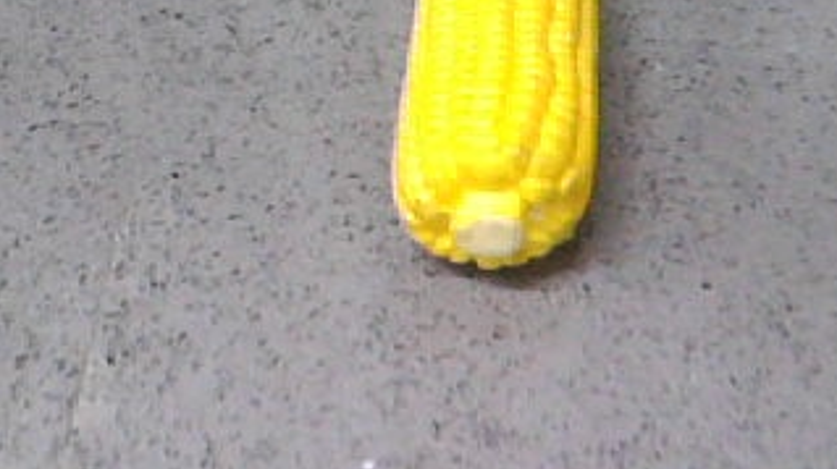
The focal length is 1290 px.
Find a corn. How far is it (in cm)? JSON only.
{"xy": [499, 119], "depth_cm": 30.4}
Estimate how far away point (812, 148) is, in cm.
35.6
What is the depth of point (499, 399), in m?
0.32
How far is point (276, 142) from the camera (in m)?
0.36
